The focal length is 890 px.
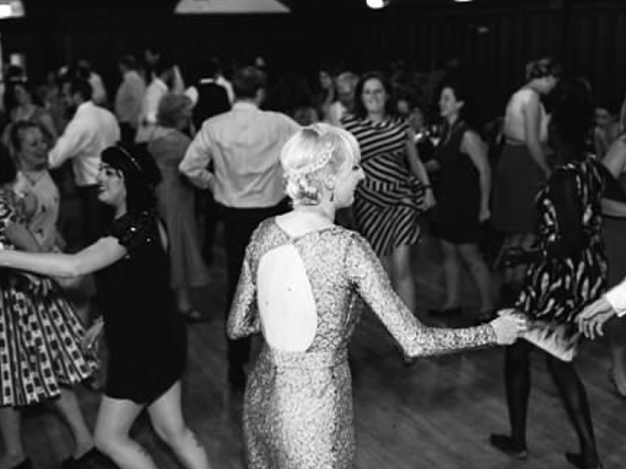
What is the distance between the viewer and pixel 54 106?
367 inches

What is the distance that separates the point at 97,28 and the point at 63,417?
11.2 meters

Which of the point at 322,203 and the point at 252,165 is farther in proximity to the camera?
the point at 252,165

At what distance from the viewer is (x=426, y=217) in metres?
8.89

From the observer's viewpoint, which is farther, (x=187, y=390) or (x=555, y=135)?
(x=187, y=390)

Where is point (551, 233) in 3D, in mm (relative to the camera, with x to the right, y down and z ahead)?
(919, -3, 3417)

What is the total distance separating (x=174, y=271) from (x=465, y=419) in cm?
233

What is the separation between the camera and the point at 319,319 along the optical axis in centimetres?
223

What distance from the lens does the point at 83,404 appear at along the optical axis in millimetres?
4631

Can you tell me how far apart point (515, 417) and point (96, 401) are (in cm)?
217

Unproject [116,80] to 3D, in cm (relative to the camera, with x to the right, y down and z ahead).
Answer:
(-313, -247, 1442)

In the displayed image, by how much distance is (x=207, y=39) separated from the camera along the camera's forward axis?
48.8 ft

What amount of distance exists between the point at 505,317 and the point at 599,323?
1.89 ft

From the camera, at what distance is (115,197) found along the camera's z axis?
10.1ft

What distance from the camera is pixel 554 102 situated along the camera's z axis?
592cm

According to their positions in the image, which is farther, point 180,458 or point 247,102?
point 247,102

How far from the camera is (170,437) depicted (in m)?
3.22

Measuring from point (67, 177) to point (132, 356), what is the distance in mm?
6860

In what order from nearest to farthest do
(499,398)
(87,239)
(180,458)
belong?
(180,458) → (499,398) → (87,239)

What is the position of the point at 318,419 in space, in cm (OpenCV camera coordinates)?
(1, 46, 224)

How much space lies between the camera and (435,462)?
3.82 meters

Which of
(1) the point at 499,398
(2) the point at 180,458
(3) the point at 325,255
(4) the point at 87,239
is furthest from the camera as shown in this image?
(4) the point at 87,239

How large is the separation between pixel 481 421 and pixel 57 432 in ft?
6.61
